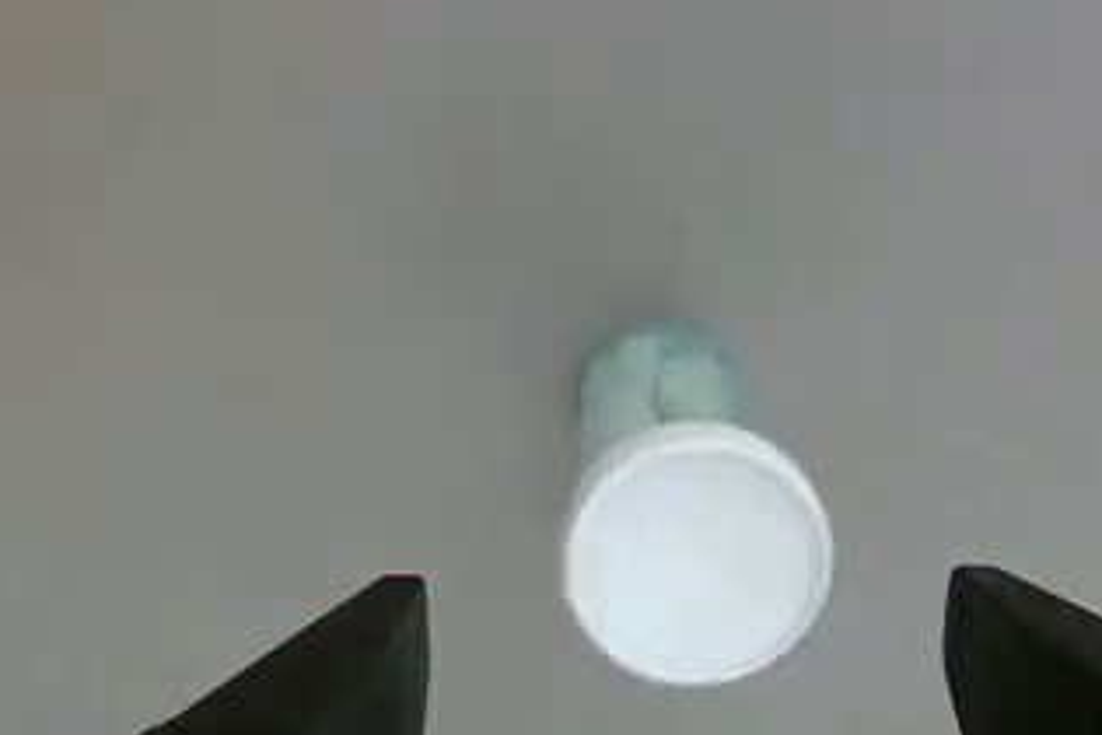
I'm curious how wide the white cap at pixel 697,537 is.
2.8 cm wide.
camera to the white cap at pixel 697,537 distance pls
Roughly 12.0 cm from the viewpoint.
